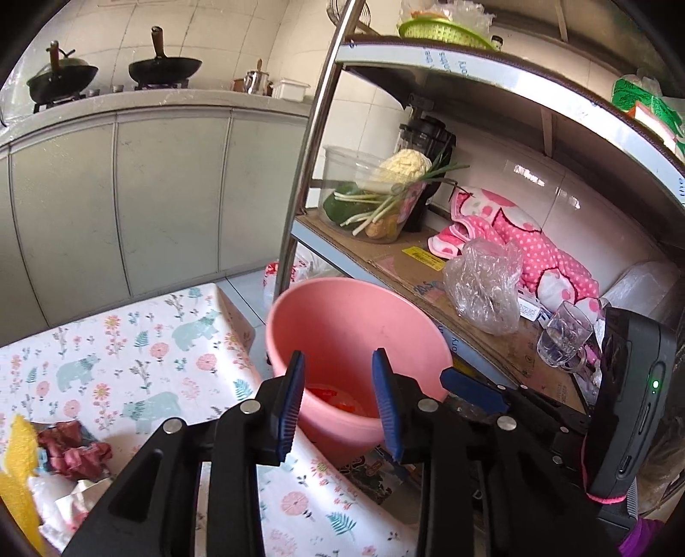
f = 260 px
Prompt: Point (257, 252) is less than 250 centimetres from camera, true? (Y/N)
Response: Y

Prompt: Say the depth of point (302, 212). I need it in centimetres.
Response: It's roughly 55.6 centimetres from the lens.

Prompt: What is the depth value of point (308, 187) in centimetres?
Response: Roughly 52.7 centimetres.

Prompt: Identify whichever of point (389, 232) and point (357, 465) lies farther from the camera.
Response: Point (389, 232) is more distant.

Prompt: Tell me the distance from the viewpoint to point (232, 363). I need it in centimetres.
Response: 25.3 centimetres.

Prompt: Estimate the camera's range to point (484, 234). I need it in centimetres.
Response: It's about 51.2 centimetres away.

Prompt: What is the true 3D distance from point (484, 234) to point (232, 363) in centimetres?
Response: It's about 54.2 centimetres.

